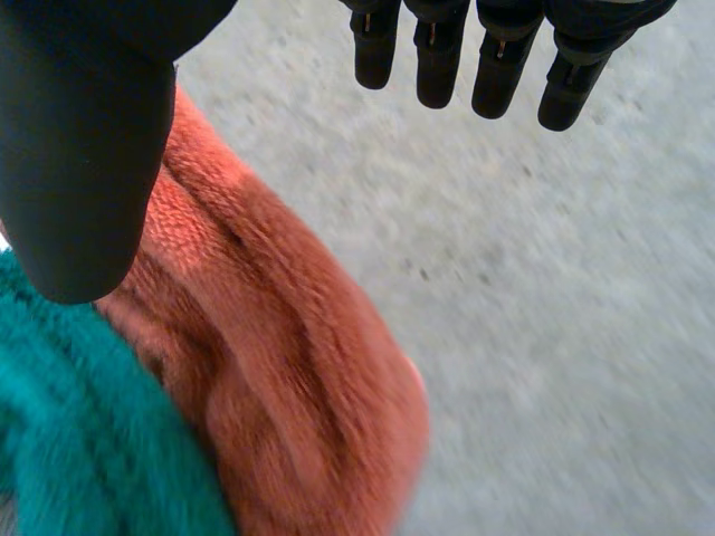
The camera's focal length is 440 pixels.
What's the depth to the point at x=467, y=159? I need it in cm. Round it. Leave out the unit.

54

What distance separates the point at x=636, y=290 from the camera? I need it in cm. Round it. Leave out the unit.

53

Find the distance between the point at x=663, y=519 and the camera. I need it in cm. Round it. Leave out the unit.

53

